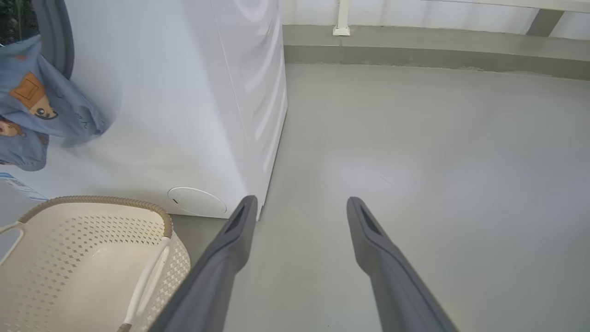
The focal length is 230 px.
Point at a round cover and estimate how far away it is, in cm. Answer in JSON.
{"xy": [195, 201], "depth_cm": 40.6}
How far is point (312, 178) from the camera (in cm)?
52.6
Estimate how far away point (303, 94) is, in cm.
75.6
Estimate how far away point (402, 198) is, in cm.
47.5
